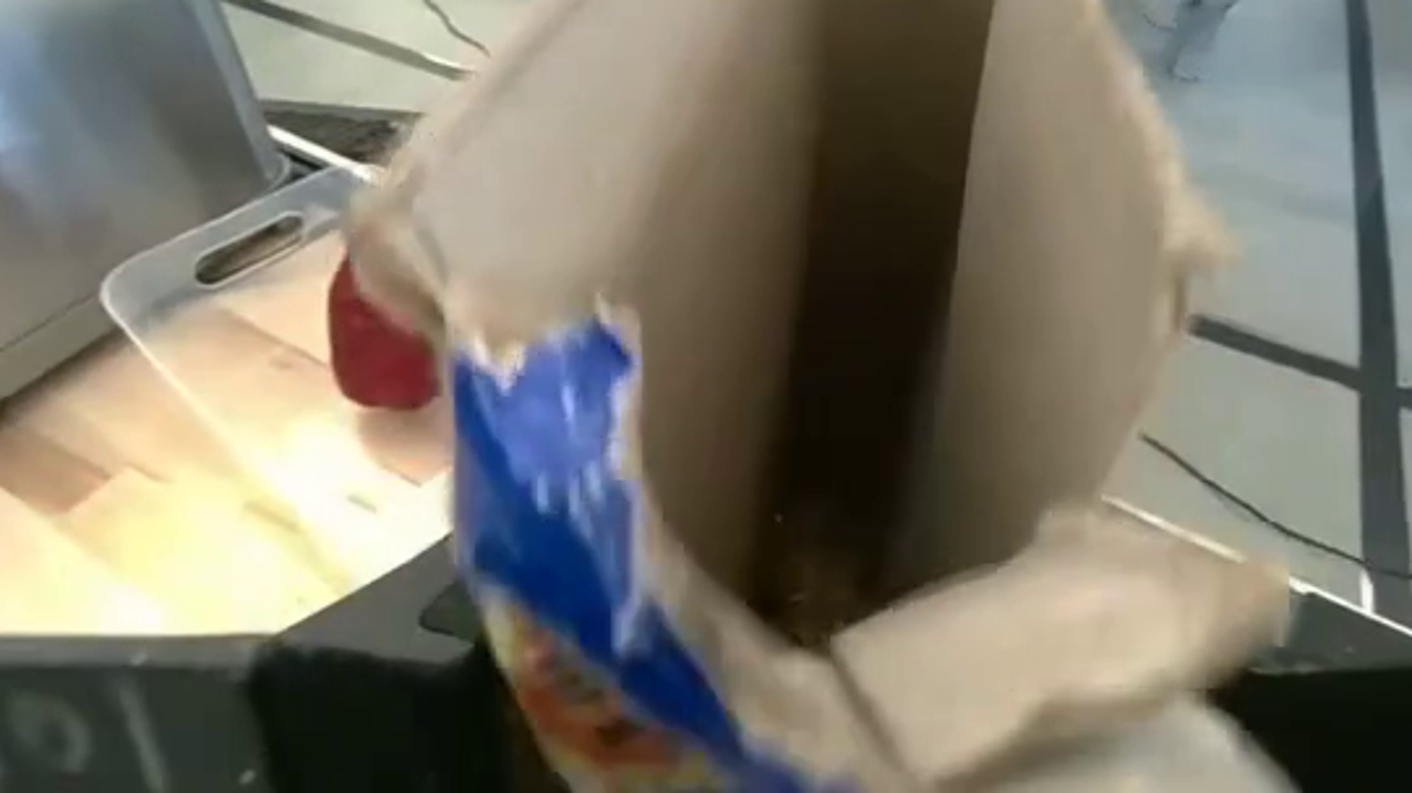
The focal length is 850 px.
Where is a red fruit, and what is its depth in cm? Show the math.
Position in the image: (382, 358)
Edges: (330, 309), (421, 406)
Span in the image = √((421 - 330)² + (406 - 309)²) = 133 px
Physical span ≈ 6.3 cm
Distance from the camera = focal length × physical span / span in the image = 850 × 6.3 / 133 = 40.3 cm
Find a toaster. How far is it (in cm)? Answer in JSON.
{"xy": [69, 136], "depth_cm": 39.5}
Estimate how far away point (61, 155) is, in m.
0.40
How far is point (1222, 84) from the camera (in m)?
2.59
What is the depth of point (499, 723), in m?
0.07
